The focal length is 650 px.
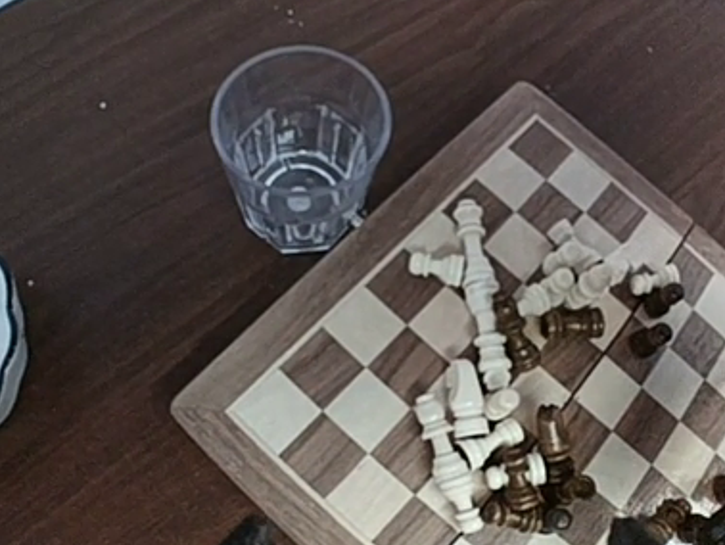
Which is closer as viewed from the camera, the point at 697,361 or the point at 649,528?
the point at 649,528

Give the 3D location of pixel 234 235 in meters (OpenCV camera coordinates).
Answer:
(-0.072, -0.021, 0.363)

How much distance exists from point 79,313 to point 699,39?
0.498 m

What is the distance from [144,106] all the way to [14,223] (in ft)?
0.362

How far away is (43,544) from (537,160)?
1.151 feet

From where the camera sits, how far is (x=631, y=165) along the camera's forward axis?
0.373 m

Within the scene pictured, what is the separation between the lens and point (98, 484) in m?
0.307

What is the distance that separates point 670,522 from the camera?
29.0cm

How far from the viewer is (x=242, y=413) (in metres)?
0.304

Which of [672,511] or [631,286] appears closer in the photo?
[672,511]

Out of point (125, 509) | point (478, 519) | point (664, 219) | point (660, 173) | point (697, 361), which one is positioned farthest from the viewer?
point (660, 173)

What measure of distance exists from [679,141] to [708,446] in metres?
0.221

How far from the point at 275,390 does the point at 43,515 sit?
0.145 m

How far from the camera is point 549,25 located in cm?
44.2

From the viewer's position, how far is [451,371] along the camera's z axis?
312mm

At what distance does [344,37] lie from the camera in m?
0.421

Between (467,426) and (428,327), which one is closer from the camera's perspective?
(467,426)

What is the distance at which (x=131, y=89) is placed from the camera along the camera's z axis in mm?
392

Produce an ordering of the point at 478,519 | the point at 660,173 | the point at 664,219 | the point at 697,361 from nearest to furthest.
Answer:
the point at 478,519 → the point at 697,361 → the point at 664,219 → the point at 660,173

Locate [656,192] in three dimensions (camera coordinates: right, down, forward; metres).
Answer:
(0.181, -0.047, 0.367)

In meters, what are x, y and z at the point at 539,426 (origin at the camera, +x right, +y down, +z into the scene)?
(0.082, 0.073, 0.290)

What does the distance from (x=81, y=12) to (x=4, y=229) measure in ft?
0.560

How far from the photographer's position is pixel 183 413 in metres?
0.302
